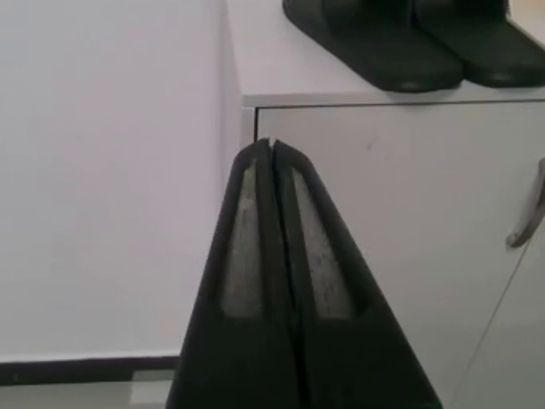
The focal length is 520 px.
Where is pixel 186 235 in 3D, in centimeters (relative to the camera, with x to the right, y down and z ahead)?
(-12.9, 4.5, 75.0)

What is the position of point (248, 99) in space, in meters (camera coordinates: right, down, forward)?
(-0.017, -0.066, 0.325)

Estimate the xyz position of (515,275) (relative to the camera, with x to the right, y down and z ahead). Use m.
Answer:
(0.214, 0.063, 0.486)

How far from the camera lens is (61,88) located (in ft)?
1.925

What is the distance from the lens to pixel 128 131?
24.95 inches

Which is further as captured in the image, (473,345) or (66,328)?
(66,328)

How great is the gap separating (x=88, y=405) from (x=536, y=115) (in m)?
0.835

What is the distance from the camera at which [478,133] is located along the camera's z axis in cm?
37.6

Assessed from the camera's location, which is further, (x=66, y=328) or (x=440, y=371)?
(x=66, y=328)

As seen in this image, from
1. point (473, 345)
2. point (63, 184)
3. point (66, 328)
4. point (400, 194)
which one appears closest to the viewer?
point (400, 194)

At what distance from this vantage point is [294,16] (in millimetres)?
417

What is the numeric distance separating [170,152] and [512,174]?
0.405 metres

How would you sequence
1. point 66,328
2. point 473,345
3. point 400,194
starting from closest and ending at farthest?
point 400,194 → point 473,345 → point 66,328

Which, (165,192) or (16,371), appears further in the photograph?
(16,371)

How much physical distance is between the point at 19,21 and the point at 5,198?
24.9 cm

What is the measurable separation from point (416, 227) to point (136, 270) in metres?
0.485

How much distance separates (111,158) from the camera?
25.69 inches

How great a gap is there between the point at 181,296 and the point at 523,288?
1.655 feet

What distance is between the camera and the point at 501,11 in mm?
420

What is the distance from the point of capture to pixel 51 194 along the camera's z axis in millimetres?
673

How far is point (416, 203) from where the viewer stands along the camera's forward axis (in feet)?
1.348

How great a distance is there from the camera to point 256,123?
1.109ft

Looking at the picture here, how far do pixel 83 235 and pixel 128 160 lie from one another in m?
0.147
